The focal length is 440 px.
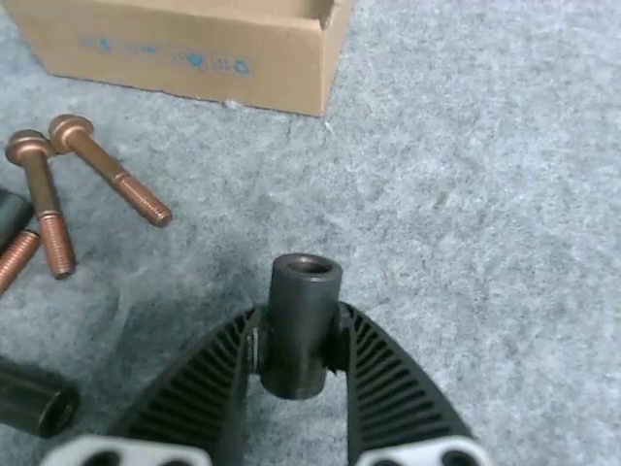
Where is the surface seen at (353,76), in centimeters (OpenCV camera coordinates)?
(1.7, -8.4, 23.5)

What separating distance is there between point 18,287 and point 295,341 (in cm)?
13.3

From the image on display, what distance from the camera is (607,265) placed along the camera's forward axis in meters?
0.18

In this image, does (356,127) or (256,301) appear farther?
(356,127)

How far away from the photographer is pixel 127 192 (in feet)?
0.63

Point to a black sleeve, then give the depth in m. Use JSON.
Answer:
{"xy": [303, 302], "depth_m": 0.114}

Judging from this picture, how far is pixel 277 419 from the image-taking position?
155 mm

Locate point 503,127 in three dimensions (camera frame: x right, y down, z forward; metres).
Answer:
(0.089, -0.052, 0.217)

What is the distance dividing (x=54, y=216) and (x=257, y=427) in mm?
124

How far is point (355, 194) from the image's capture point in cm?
19.9

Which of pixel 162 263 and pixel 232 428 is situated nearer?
pixel 232 428

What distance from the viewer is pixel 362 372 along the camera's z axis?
99 mm

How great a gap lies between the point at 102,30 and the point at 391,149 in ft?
0.47

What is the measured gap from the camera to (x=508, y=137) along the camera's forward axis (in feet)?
0.70

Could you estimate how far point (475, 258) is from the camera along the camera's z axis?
183mm

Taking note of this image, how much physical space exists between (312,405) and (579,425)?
0.308ft

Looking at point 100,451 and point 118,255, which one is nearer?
point 100,451

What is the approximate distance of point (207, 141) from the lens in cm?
21.4
